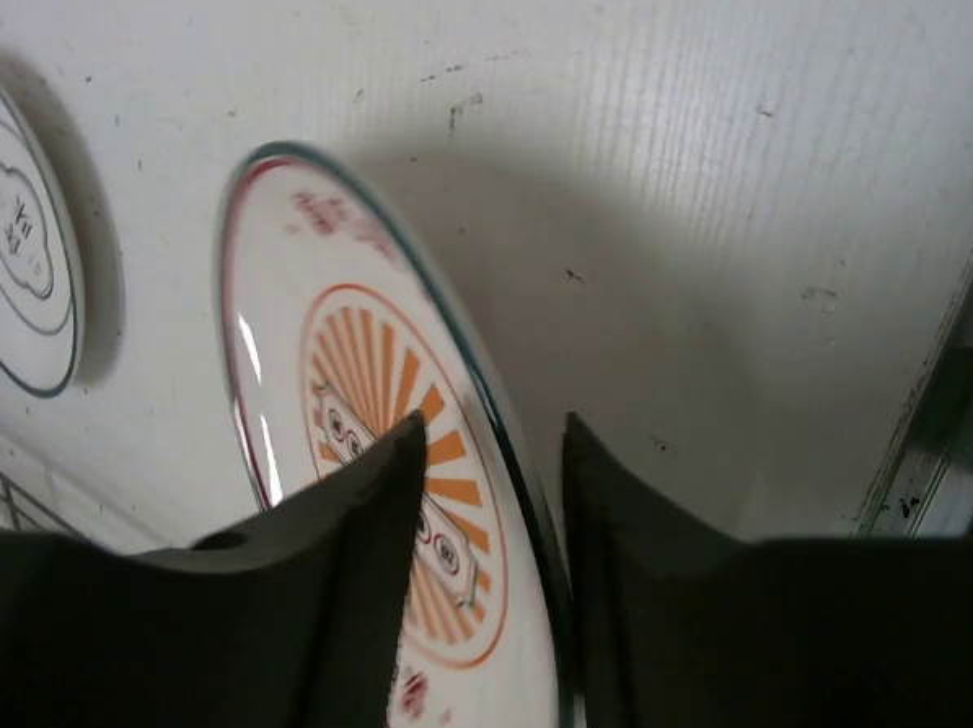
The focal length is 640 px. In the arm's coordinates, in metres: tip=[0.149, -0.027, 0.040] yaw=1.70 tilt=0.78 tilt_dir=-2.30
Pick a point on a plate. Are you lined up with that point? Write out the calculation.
Plate: at (41, 274)
Where the gripper would land if it went straight down: (566, 385)
Error right in the picture ≈ -0.325 m
Error up in the picture ≈ -0.004 m
Picture right, in the arm's axes = (cos(yaw), sin(yaw)) = (cos(1.70), sin(1.70)) = (-0.129, 0.992)
Picture up, in the arm's axes = (-sin(yaw), cos(yaw)) = (-0.992, -0.129)
Move = error right · picture right + error up · picture up = -0.325 · (-0.129, 0.992) + (-0.004) · (-0.992, -0.129) = (0.046, -0.322) m
Target = tip + move = (0.149, -0.027) + (0.046, -0.322) = (0.195, -0.349) m
Length of the move = √(0.046² + (-0.322)²) = 0.325 m
Lined up (within 0.02 m)? 0.325 ≥ 0.02, so no
